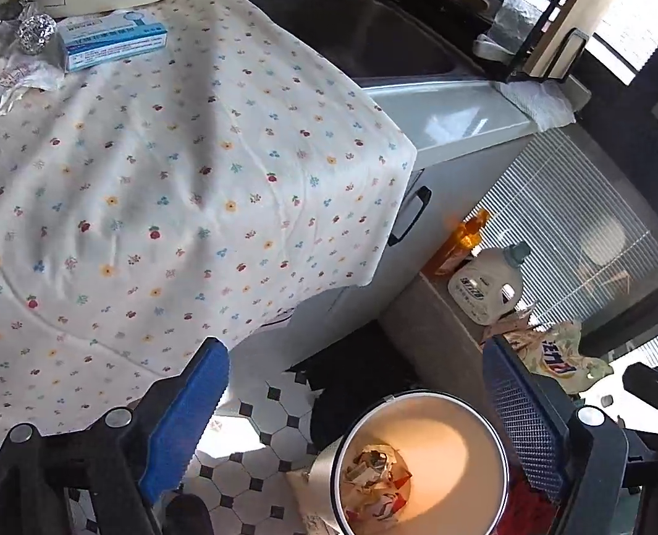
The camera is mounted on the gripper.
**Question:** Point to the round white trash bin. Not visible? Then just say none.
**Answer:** (477, 457)

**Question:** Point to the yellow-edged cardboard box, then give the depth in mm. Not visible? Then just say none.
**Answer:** none

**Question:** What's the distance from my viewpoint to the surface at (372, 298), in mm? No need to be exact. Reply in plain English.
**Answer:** In camera coordinates, the surface at (372, 298) has a depth of 885mm.

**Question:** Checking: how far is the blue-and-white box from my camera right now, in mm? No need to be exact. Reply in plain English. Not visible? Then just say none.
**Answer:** The estimated depth of the blue-and-white box from the camera is 263mm.

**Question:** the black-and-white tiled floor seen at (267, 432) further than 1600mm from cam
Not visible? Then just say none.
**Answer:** No

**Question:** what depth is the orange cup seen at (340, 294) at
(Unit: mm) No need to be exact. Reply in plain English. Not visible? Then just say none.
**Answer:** none

